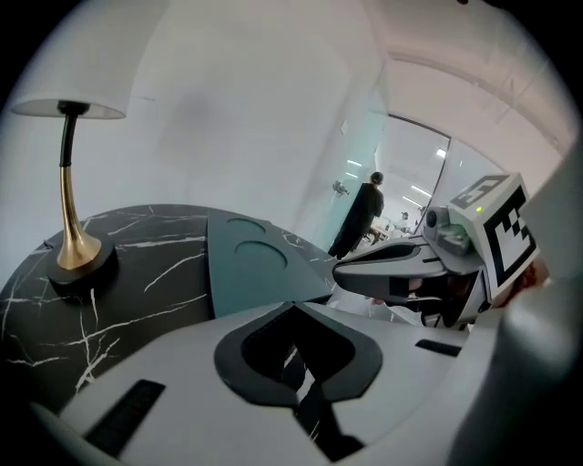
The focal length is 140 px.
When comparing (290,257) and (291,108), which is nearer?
(290,257)

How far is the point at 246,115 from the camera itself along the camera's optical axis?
1.256 ft

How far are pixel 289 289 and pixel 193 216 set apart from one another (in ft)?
1.21

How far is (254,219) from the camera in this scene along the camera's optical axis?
31.4 centimetres

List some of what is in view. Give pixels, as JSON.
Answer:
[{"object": "person", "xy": [363, 211]}]

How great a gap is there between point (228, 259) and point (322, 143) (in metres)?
0.92

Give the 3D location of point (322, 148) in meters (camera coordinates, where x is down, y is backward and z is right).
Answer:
(-0.570, -0.805, 0.209)

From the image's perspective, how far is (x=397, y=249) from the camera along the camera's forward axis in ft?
0.44

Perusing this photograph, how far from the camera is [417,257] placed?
94 mm

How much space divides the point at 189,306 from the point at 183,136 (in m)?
0.45

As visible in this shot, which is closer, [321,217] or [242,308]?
[242,308]

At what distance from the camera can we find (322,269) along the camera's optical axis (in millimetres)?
372

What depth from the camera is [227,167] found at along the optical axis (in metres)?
0.45

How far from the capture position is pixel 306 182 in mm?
865

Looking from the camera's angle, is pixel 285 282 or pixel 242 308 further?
pixel 285 282

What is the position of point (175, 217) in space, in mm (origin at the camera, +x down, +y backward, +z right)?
(-49, -308, -314)

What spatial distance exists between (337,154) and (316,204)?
1.408 ft

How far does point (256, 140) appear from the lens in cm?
47.1
